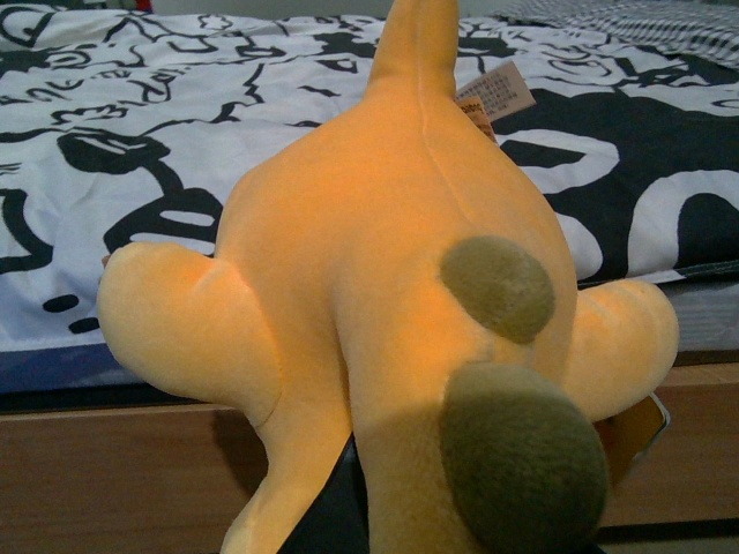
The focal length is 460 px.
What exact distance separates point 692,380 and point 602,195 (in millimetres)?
145

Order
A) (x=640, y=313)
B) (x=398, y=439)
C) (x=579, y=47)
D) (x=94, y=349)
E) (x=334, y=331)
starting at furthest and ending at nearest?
(x=579, y=47) > (x=94, y=349) > (x=640, y=313) > (x=334, y=331) > (x=398, y=439)

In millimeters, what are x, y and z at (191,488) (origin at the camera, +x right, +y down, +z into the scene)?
(-124, 144, 318)

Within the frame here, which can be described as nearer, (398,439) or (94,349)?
(398,439)

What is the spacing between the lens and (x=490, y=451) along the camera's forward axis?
0.058m

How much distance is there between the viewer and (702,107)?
0.395 metres

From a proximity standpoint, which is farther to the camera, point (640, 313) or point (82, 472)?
point (82, 472)

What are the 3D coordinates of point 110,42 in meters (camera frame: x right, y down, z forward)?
(-0.451, -0.418, 0.792)

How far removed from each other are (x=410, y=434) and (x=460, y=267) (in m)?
0.026

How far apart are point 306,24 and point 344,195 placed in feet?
3.335

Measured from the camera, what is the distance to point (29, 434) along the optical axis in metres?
0.282

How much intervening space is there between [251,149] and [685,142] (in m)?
0.298

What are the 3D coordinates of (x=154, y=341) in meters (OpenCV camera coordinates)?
(-0.053, 0.015, 0.113)

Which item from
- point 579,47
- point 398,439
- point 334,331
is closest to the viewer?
point 398,439

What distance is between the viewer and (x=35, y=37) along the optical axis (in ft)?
2.507

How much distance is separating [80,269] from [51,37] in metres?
0.779

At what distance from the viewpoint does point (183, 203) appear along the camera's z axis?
26.1 cm

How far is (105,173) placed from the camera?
286mm

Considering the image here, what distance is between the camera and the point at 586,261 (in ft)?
0.824

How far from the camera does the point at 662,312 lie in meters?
0.144

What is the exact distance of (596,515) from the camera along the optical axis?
0.056 m

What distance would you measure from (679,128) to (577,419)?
0.365 metres

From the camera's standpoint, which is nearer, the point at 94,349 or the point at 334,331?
the point at 334,331
